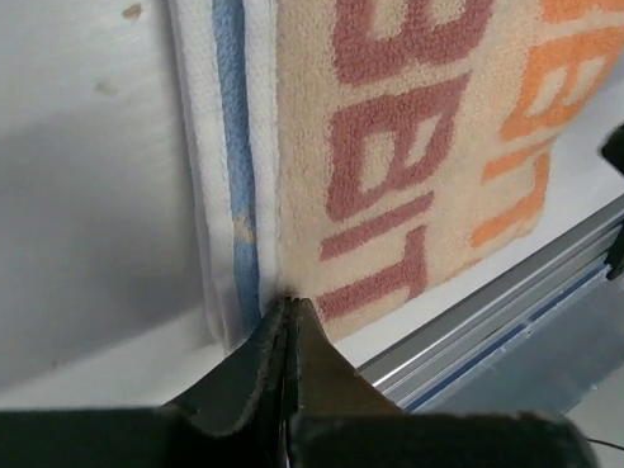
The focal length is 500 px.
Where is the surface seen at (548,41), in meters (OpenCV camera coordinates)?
(0.064, -0.052, 0.131)

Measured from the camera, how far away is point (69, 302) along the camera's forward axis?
0.397 ft

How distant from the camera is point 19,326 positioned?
11.7 cm

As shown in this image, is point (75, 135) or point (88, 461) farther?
point (75, 135)

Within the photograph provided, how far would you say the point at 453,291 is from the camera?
0.828 ft

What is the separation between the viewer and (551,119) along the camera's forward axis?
0.514ft

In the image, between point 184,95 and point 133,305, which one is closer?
point 184,95

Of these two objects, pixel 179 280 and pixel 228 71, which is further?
pixel 179 280

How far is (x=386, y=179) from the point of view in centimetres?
13.3

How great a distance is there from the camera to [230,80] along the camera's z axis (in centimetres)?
9.9

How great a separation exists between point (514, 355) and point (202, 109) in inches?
13.71

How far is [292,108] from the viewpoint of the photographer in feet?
0.344

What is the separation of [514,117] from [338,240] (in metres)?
0.065

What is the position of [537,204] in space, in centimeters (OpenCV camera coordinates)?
(9.0, -1.2, 19.4)

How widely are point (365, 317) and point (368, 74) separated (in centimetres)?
9.0

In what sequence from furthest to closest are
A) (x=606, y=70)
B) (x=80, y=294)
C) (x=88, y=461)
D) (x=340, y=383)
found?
1. (x=606, y=70)
2. (x=80, y=294)
3. (x=340, y=383)
4. (x=88, y=461)

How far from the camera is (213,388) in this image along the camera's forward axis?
0.083 m

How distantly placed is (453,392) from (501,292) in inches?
3.69

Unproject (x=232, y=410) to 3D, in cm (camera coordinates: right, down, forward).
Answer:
(-1.1, 2.5, 7.2)

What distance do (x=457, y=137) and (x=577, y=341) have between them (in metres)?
0.437

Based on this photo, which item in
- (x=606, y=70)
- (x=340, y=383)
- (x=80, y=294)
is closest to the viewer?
(x=340, y=383)

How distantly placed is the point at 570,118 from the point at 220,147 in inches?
4.83

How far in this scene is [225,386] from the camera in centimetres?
8.4
